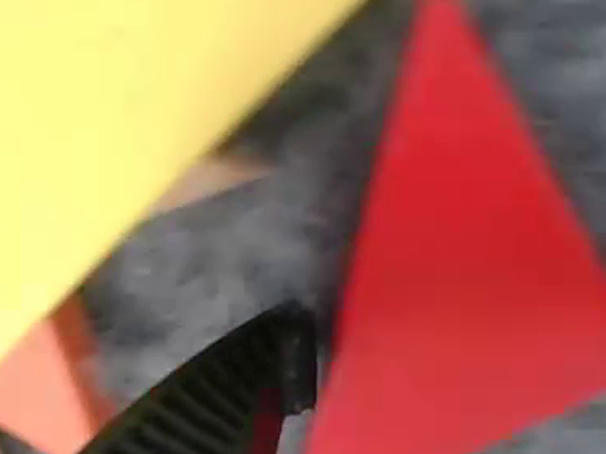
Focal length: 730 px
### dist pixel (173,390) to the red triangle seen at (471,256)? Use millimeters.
Roughly 46 millimeters.

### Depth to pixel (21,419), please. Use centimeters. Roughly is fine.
It's roughly 13 centimeters from the lens.

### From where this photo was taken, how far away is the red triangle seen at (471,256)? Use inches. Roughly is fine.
Depth: 4 inches.

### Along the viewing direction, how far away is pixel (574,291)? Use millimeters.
Its depth is about 106 millimeters.

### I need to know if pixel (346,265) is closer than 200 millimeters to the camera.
yes

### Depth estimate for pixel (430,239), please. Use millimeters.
About 105 millimeters from the camera.

